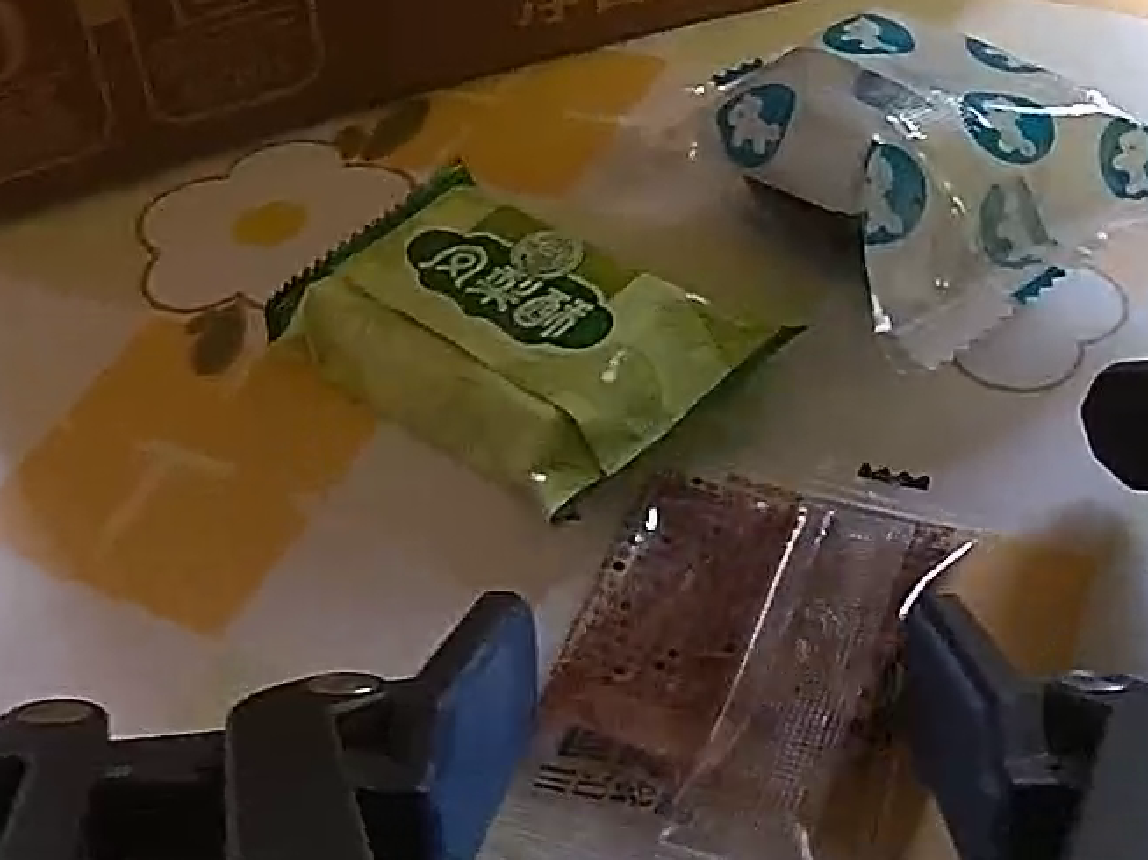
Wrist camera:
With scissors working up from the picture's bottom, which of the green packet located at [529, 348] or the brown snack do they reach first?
the brown snack
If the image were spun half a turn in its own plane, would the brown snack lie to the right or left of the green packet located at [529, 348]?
left
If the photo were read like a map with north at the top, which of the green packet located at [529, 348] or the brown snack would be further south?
the brown snack
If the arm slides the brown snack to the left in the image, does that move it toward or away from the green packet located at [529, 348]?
toward
